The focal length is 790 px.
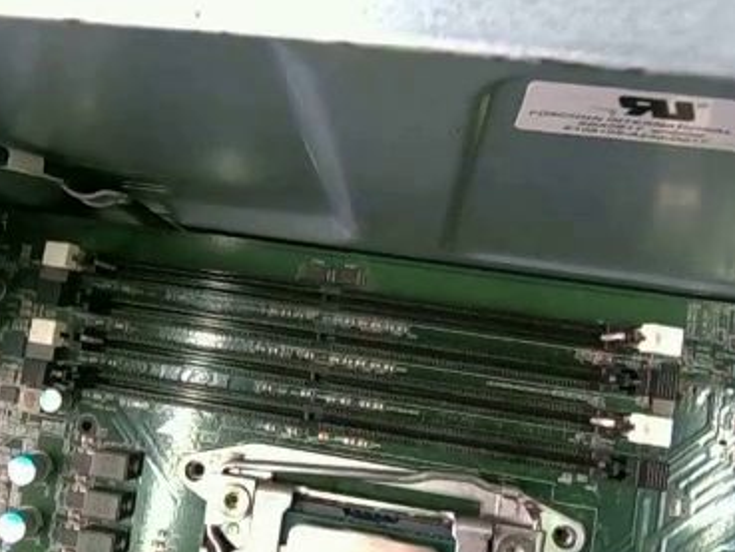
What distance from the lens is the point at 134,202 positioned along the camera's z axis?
0.662ft

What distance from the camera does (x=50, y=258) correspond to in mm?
194

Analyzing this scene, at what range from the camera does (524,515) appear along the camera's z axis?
7.65 inches

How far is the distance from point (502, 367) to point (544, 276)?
25 mm

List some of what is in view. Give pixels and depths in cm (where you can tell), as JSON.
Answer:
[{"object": "case wall", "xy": [247, 108]}, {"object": "cpu cover", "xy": [247, 503], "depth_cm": 19.3}]

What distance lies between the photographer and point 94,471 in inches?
7.72

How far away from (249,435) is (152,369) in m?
0.031

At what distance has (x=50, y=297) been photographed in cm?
19.2

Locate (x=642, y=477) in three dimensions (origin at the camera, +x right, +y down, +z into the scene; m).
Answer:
(0.060, 0.045, 0.180)

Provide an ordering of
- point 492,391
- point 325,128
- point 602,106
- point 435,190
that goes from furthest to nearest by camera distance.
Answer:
point 492,391, point 435,190, point 325,128, point 602,106

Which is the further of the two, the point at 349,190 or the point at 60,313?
the point at 60,313

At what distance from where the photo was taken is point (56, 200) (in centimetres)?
20.1

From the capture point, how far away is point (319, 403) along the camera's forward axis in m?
0.201

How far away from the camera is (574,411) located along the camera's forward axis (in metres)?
0.196

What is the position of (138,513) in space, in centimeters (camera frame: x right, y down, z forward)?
(-6.0, 6.2, 20.0)

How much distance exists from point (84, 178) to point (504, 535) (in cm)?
13.3

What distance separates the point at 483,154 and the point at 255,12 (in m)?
0.064

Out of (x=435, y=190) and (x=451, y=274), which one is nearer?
(x=435, y=190)
